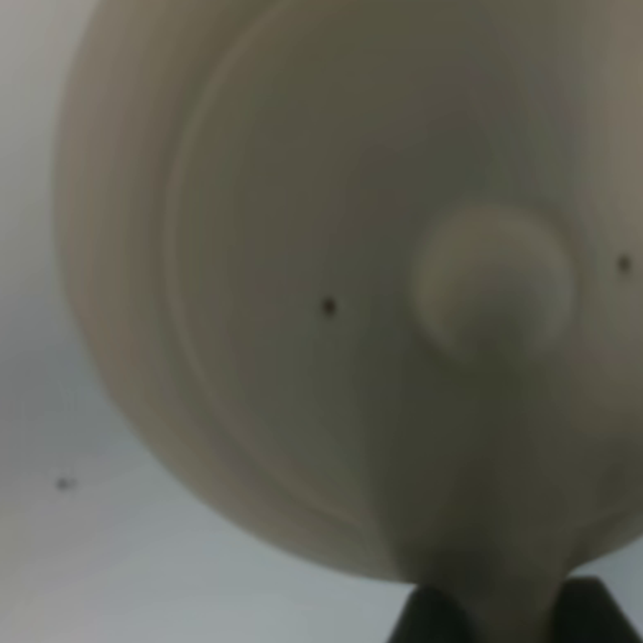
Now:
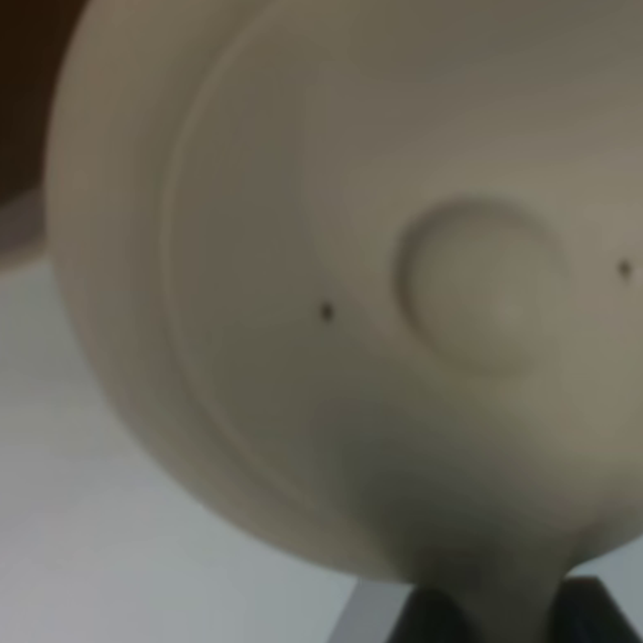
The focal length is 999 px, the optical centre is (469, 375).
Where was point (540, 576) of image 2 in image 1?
on the gripper
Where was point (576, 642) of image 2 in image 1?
on the gripper
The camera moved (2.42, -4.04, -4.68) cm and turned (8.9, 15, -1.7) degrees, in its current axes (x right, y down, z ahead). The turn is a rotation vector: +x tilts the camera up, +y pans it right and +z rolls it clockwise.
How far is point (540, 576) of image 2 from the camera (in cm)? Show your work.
Same point in image 1: it moves with the camera, so can't triangulate
Depth ≈ 11.9 cm
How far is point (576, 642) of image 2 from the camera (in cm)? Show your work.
Same point in image 1: it moves with the camera, so can't triangulate
Depth ≈ 9.8 cm
